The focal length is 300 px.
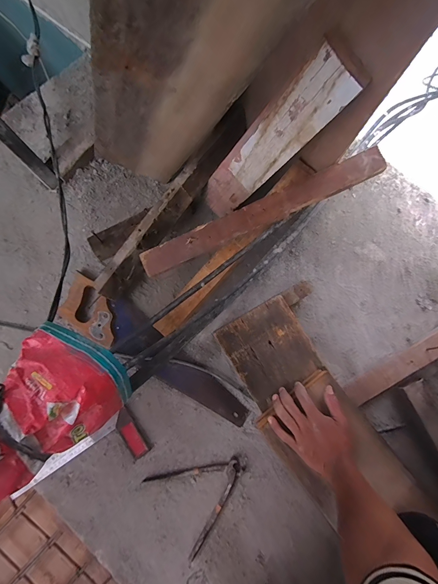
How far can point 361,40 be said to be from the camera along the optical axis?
43.4 centimetres

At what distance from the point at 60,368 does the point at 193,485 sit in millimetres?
426

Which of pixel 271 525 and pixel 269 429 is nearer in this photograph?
pixel 269 429

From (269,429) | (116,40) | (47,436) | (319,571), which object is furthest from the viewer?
(319,571)

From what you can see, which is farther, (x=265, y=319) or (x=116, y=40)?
(x=265, y=319)

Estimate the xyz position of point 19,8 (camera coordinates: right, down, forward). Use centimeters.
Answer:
(-86.4, -122.6, 130.2)

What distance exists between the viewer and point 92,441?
690 mm

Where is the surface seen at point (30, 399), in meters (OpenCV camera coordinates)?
(-0.269, 0.154, 0.429)

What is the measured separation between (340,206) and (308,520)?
0.781m

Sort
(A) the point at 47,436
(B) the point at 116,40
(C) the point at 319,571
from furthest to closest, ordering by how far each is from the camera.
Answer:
(C) the point at 319,571 > (A) the point at 47,436 > (B) the point at 116,40

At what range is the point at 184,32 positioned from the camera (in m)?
0.319

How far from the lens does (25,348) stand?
488 mm

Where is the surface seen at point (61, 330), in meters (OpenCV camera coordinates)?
(-0.269, 0.066, 0.514)

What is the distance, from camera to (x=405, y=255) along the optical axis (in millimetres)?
798

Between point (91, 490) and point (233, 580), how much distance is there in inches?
14.29

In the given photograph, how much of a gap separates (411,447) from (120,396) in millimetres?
676

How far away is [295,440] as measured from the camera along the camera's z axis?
58.1 cm

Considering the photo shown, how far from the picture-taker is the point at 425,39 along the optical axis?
1.336ft

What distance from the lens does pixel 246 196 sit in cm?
68.2

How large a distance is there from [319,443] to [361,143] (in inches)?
30.31

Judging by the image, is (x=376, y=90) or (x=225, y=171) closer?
(x=376, y=90)

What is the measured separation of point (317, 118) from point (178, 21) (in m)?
0.279

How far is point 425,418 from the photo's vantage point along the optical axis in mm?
690
